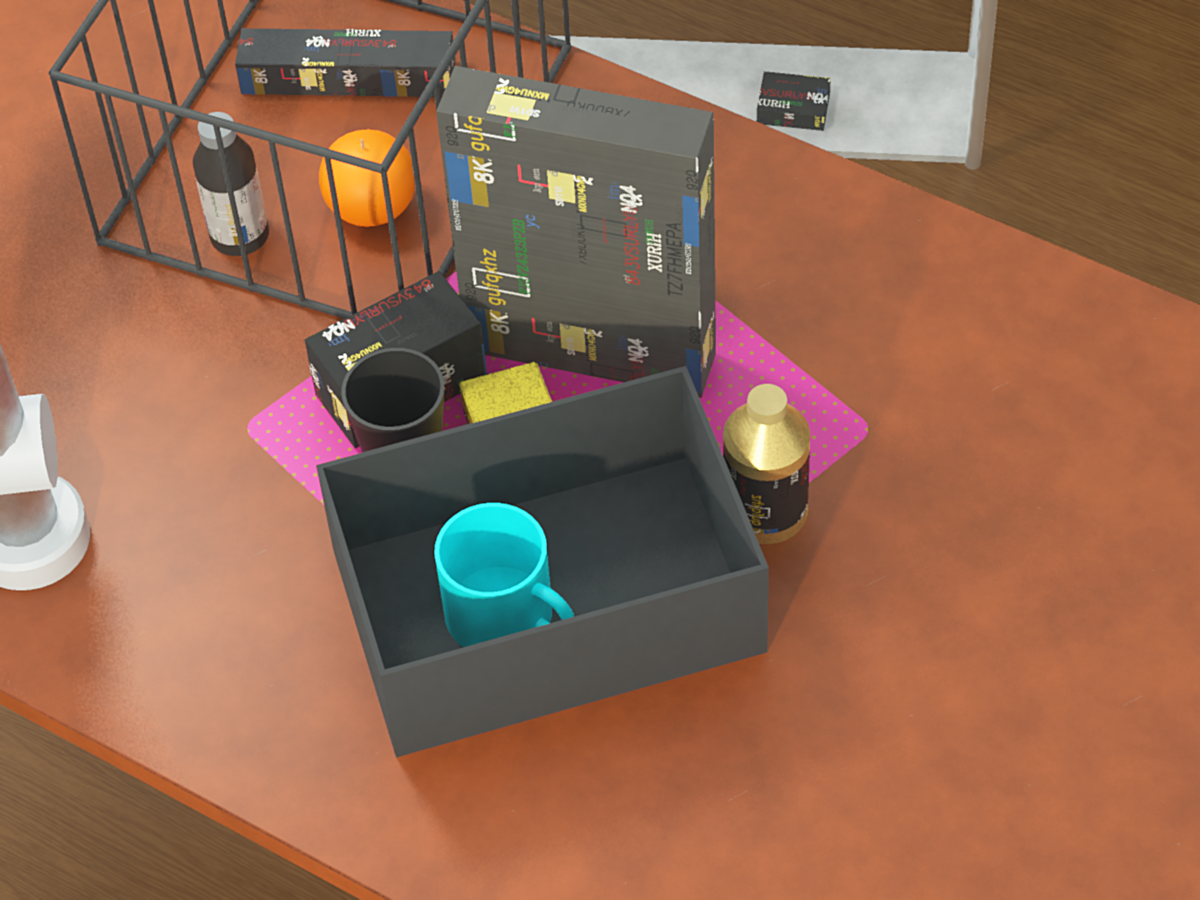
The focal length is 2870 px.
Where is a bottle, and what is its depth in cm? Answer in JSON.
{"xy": [769, 462], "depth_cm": 221.5}
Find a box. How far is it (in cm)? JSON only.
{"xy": [582, 225], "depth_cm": 224.7}
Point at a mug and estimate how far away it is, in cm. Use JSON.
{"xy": [494, 574], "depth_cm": 228.6}
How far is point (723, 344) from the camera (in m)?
2.420
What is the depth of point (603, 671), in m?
2.191
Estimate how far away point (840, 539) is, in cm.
230.1
